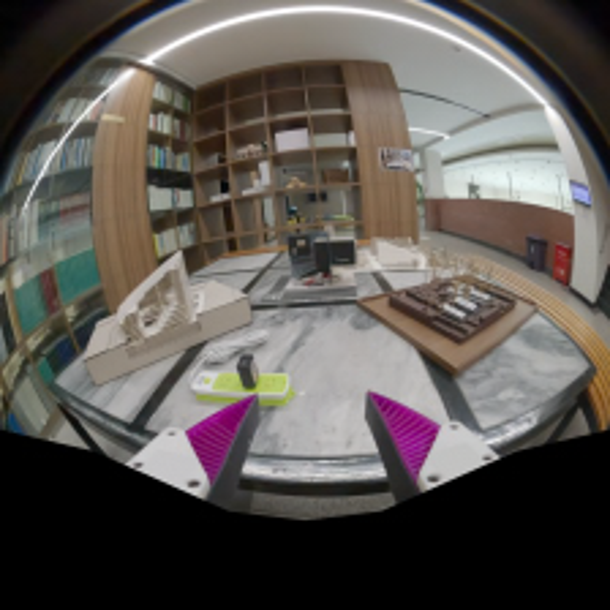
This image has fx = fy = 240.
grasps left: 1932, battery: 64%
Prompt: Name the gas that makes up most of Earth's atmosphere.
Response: Nitrogen

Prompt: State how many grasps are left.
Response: There are 1932 grasps left.

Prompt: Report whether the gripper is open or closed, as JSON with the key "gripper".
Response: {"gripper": "open"}

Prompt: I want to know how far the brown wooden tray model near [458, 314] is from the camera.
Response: Approx. 0.54m.

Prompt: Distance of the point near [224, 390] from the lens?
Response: Approx. 0.40m.

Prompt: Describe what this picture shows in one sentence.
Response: A gripper with two purple-ribbed fingers faces a grey marbled table holding architectural models and a white and lime-green power strip, with tall bookshelves behind it.

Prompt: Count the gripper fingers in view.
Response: Two fingers

